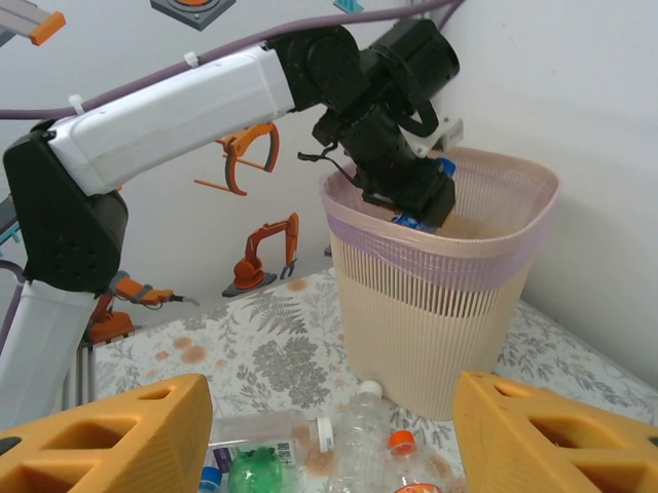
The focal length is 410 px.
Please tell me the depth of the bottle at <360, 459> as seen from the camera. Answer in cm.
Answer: 48.1 centimetres
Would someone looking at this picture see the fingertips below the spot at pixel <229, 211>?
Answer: Yes
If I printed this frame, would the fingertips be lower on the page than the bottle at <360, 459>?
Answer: No
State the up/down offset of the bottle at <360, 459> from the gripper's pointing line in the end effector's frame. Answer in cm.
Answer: Down 37.0 centimetres
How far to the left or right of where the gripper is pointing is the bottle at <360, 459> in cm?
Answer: Right 3.5 centimetres
